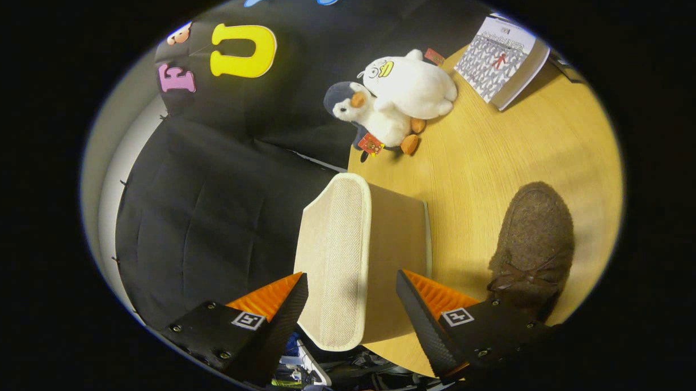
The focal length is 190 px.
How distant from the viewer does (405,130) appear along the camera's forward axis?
358 millimetres

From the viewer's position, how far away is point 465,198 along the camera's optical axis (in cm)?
23.4

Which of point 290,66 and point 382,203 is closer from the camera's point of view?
point 382,203

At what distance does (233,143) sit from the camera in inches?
34.51

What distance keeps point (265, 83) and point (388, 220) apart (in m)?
0.696

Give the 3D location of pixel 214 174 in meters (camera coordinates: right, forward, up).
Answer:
(-0.720, 0.810, 0.133)

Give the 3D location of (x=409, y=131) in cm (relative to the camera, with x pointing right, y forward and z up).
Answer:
(13.2, 36.4, 16.0)

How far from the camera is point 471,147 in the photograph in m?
0.240

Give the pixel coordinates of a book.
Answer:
(501, 60)

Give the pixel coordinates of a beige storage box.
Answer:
(347, 244)

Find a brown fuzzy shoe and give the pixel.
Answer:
(533,244)

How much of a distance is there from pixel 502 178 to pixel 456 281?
17.0cm

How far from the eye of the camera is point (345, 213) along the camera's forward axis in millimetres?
208

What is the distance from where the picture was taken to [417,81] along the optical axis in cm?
25.2

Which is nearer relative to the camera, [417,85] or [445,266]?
[445,266]

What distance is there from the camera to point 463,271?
195 mm

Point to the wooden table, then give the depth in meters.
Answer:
(483, 153), 0.216 meters

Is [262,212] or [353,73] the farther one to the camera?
[262,212]

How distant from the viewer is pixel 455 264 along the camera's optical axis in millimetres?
213

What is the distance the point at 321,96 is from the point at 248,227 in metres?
0.755

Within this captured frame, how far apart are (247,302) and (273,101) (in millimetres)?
784
